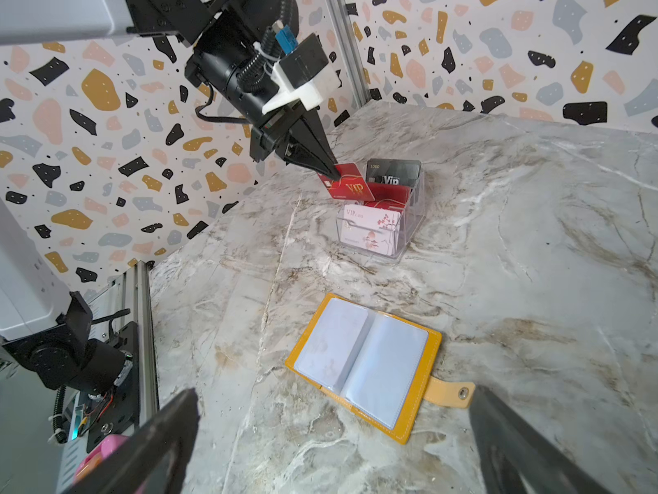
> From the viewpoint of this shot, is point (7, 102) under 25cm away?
no
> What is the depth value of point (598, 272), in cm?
26.9
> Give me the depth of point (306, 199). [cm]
57.1
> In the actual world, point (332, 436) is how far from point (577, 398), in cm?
21.2
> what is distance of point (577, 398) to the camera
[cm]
21.9
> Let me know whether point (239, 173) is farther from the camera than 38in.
no
